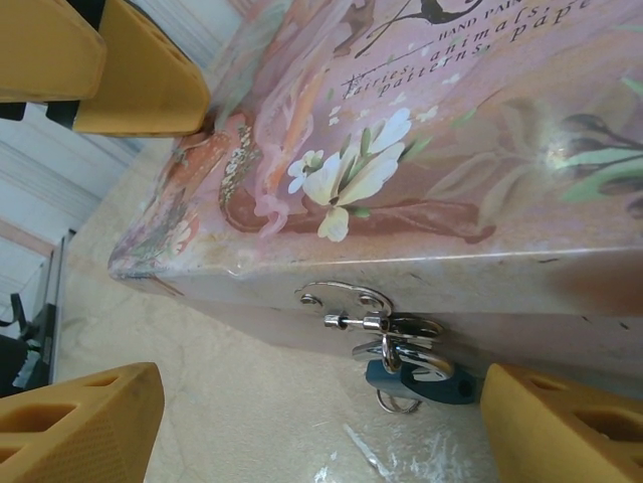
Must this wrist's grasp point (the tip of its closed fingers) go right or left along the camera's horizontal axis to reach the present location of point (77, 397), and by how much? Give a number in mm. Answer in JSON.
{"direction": "left", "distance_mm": 46}

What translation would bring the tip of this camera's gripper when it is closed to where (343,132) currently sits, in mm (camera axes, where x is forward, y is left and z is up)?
(1, -5, 59)

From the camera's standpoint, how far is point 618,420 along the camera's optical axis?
0.072m

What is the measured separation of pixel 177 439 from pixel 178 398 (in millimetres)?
23

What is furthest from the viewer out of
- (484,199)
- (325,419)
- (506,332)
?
(325,419)

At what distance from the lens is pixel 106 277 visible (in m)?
0.416

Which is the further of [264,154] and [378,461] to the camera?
[378,461]

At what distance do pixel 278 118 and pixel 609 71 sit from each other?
8.7 cm

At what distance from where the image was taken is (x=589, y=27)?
0.062m

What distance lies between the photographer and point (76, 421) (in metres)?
0.066

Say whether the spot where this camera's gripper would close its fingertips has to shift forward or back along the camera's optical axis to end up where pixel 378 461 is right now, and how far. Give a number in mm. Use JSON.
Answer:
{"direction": "forward", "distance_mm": 41}

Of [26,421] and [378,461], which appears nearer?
[26,421]

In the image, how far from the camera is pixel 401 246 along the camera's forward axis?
2.51 inches

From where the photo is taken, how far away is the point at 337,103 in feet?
0.340

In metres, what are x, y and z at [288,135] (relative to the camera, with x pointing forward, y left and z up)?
(0.112, 0.009, 0.029)

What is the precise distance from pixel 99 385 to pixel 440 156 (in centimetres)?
8.0

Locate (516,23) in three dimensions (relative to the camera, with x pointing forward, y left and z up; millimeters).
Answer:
(74, -37, 41)

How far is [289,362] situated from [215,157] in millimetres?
101

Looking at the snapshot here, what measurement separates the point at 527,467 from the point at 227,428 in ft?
0.489

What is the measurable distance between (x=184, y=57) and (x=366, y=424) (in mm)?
163

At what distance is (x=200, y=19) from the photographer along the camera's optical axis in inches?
24.89

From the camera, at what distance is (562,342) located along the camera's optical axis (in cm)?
7.5

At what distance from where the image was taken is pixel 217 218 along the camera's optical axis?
0.113 metres

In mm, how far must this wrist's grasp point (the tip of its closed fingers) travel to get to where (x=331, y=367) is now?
77

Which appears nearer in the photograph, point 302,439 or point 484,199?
point 484,199

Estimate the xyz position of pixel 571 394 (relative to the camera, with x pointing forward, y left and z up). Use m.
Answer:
(0.075, -0.048, -0.030)

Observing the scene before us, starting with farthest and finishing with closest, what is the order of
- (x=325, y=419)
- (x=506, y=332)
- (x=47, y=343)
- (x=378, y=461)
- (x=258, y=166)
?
(x=47, y=343)
(x=325, y=419)
(x=378, y=461)
(x=258, y=166)
(x=506, y=332)
